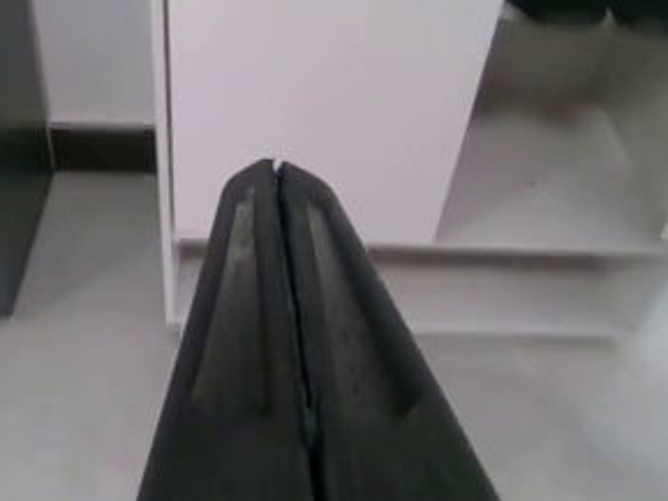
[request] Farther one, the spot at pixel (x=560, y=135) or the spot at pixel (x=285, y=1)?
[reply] spot at pixel (x=560, y=135)
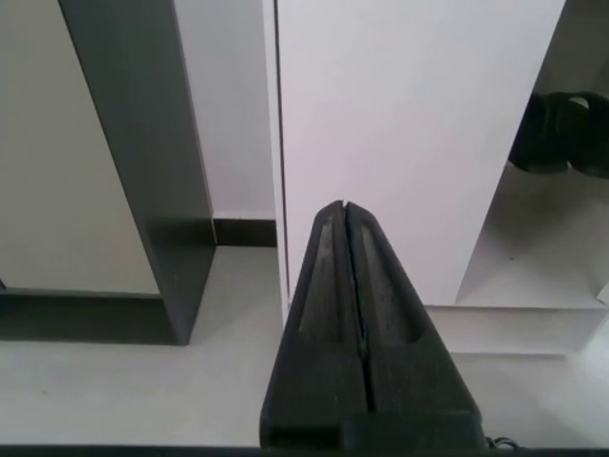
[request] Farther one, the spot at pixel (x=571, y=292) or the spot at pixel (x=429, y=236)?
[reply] spot at pixel (x=571, y=292)
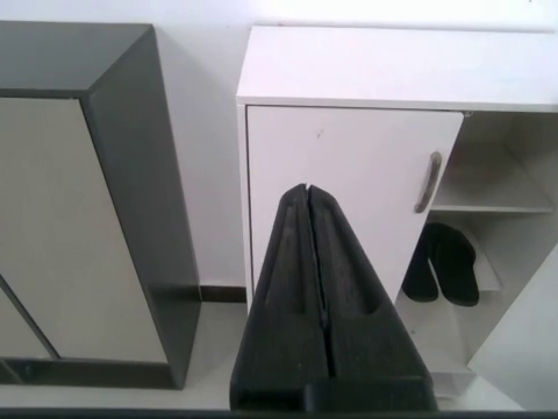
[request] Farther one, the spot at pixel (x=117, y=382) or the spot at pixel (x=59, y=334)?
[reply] spot at pixel (x=117, y=382)
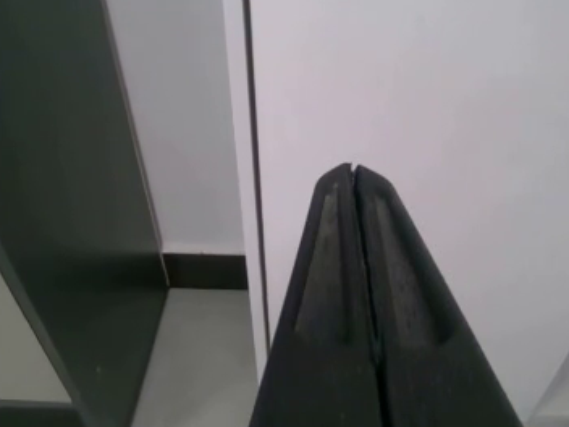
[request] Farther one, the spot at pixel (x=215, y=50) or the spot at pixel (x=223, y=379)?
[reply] spot at pixel (x=223, y=379)
